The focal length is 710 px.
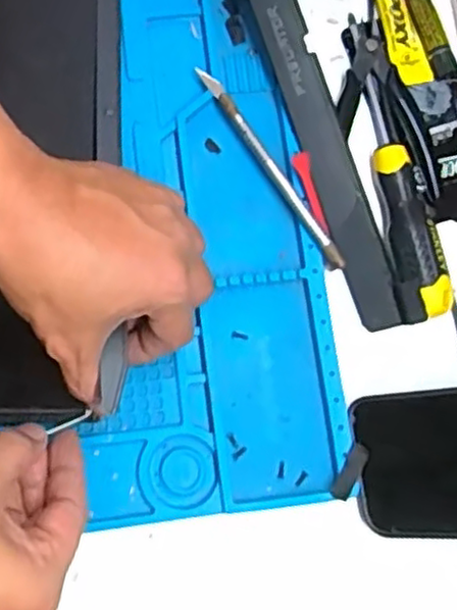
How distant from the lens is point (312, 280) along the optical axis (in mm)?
427

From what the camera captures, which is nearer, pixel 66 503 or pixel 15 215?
pixel 15 215

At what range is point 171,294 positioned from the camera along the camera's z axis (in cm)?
34.3

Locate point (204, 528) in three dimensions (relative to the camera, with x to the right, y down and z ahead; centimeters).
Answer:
(-1.4, 12.2, 41.2)

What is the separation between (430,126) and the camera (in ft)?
1.492

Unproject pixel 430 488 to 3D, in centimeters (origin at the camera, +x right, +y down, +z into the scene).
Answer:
(10.7, 9.6, 40.3)

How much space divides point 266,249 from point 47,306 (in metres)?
0.150

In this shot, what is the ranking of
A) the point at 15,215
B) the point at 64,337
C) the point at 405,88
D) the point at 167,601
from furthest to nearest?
the point at 405,88, the point at 167,601, the point at 64,337, the point at 15,215

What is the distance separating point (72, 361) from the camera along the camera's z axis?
14.01 inches

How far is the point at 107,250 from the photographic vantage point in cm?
32.7

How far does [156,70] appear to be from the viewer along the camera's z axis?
0.436 metres

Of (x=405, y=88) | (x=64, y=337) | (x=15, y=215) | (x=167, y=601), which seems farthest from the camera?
(x=405, y=88)

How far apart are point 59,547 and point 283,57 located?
0.298 m

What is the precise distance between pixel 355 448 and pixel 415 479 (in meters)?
0.034

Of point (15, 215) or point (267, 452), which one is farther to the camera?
point (267, 452)

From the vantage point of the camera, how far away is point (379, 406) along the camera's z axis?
41.3cm

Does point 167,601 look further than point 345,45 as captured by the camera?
No

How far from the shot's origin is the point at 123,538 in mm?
409

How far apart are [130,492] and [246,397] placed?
84mm

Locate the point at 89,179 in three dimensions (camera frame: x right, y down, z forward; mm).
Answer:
(-68, -61, 337)

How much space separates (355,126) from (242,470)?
22.0 centimetres

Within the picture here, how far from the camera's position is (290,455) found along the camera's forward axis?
1.383ft

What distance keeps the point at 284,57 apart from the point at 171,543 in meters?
0.290
